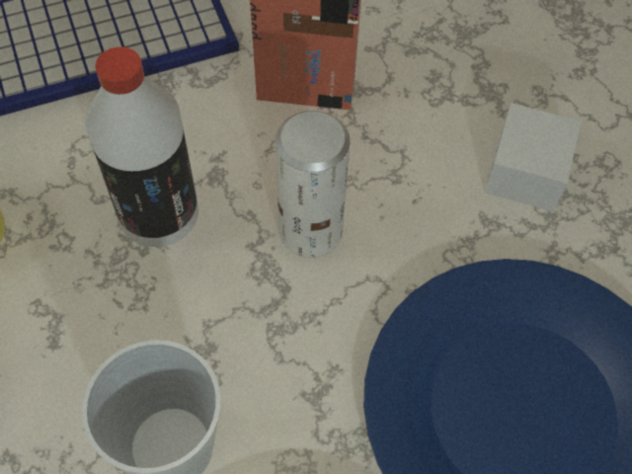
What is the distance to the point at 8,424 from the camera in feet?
2.091

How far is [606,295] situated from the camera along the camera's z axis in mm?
681

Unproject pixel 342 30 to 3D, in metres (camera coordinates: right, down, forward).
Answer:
(0.021, -0.167, 0.698)

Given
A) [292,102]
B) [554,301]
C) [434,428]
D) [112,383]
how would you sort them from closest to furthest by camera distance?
[112,383], [434,428], [554,301], [292,102]

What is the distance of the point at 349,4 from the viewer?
672mm

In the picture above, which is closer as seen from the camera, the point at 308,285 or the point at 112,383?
the point at 112,383

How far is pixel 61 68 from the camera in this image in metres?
0.784

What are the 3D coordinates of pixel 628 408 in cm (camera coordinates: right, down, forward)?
(23.4, 12.8, 64.5)

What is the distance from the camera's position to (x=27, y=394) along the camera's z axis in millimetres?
649

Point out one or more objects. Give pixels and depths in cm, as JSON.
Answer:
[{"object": "cup", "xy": [153, 409], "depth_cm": 63.4}, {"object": "bottle", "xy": [141, 151], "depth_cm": 59.9}]

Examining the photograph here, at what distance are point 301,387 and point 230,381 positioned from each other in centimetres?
5.4

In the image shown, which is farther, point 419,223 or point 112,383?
point 419,223

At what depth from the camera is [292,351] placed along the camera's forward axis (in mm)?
670

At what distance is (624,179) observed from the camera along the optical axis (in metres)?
0.755

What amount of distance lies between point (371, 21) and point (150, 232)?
1.039ft

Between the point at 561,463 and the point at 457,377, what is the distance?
0.314 ft

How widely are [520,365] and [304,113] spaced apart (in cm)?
25.5

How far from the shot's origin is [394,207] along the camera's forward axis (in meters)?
0.736
